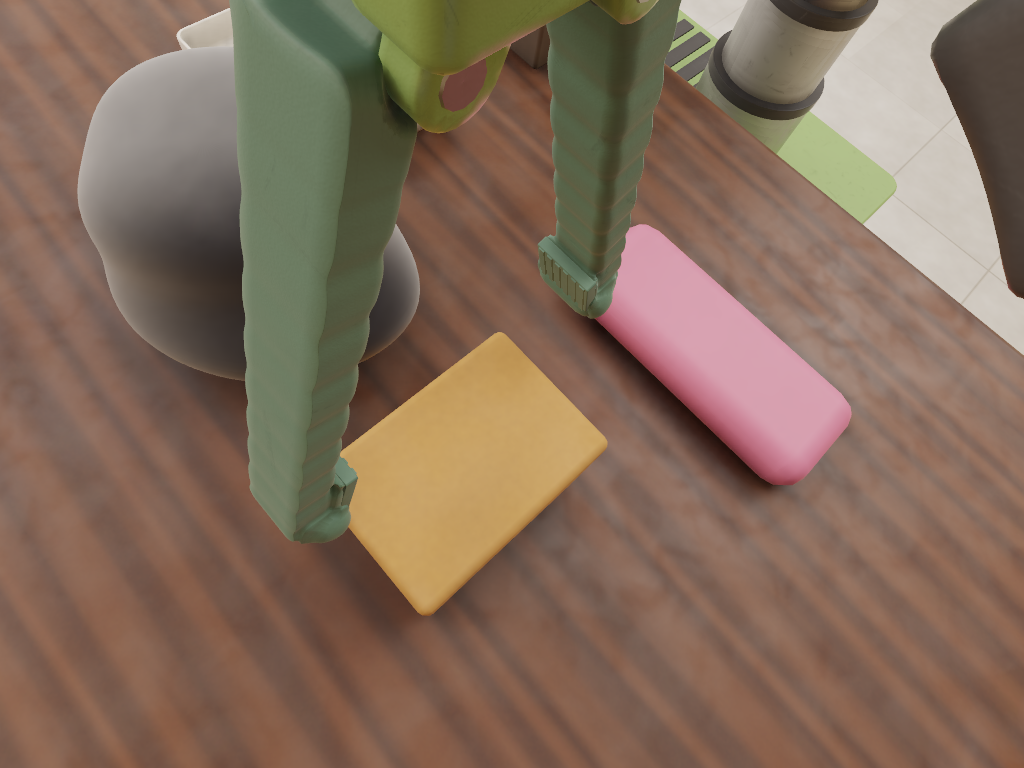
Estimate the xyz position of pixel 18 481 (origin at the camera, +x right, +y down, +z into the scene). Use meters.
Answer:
(-0.306, 0.060, 0.356)

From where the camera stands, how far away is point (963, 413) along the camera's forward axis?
46.0cm

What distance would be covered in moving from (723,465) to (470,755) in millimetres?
251

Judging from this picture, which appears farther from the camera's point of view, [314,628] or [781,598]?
[781,598]

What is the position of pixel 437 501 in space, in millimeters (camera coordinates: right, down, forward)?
(-37, 58, 285)

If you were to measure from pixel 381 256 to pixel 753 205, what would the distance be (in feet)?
1.592

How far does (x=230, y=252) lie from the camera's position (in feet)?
0.976

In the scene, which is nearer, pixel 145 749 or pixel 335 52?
pixel 335 52

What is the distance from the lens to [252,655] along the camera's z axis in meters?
0.337

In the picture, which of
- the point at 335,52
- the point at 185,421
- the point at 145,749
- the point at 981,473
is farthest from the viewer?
the point at 981,473

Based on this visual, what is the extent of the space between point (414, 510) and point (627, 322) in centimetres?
21.5

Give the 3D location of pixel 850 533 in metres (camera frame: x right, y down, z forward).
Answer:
(0.242, 0.107, 0.410)

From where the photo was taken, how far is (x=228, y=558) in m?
0.355

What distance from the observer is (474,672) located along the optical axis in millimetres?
348

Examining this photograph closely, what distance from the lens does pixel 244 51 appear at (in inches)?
3.51

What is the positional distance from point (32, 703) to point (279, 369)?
32.2cm

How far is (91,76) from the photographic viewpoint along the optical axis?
478mm

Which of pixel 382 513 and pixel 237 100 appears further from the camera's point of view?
pixel 382 513

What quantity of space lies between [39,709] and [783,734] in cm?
43.1

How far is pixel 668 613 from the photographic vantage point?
0.375 m

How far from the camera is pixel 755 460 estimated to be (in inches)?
15.59

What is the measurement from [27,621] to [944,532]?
600 mm

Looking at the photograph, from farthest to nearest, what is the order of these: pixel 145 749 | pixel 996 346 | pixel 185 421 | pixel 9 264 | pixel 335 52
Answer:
pixel 996 346
pixel 9 264
pixel 185 421
pixel 145 749
pixel 335 52
